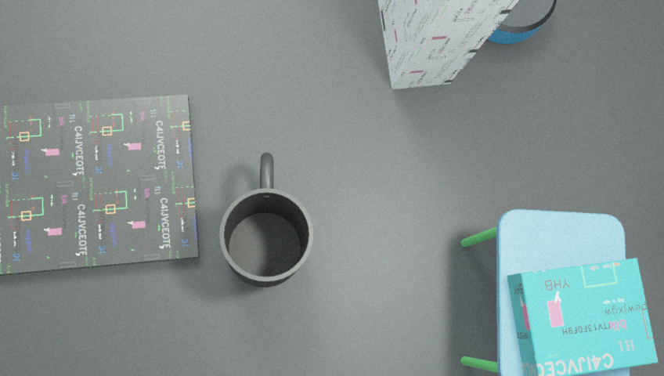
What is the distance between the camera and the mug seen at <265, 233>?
approximately 602 mm
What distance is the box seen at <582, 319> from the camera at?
approximately 473 mm
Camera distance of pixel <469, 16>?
approximately 494 mm
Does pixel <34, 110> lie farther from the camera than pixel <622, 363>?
yes
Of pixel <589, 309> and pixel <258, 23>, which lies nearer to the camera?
pixel <589, 309>
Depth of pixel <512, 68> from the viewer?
approximately 659 mm
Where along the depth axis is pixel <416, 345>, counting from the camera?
approximately 602 mm
